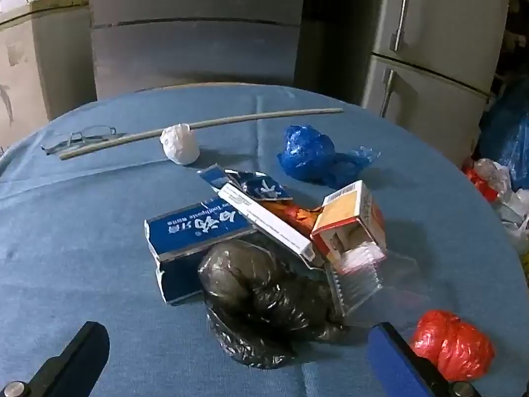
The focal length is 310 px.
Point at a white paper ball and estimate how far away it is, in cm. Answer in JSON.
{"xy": [180, 145], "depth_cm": 36.9}
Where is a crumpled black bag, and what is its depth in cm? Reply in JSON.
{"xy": [262, 299], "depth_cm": 20.7}
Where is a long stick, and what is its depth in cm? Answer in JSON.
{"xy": [237, 120], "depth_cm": 51.0}
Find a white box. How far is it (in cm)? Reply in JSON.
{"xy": [267, 219], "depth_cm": 26.1}
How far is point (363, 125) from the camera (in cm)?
55.5
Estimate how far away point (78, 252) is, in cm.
27.7
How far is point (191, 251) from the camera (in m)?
0.23
